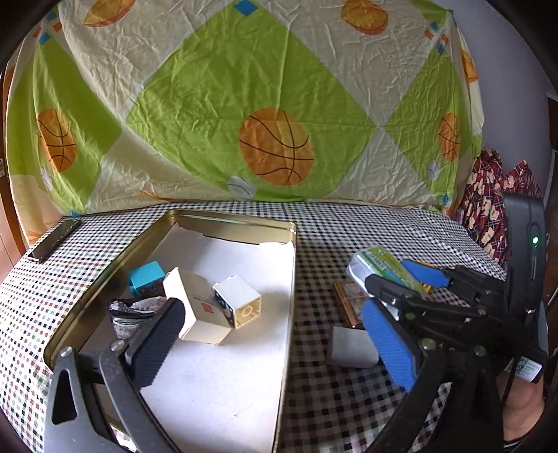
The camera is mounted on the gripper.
[INFO] the point at (344, 259) depth from viewpoint: 32 cm
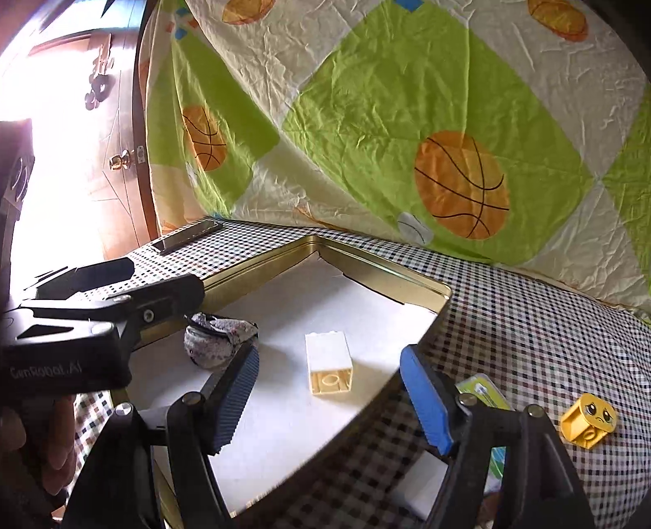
[INFO] the point at (230, 80) depth from viewpoint: 39 cm
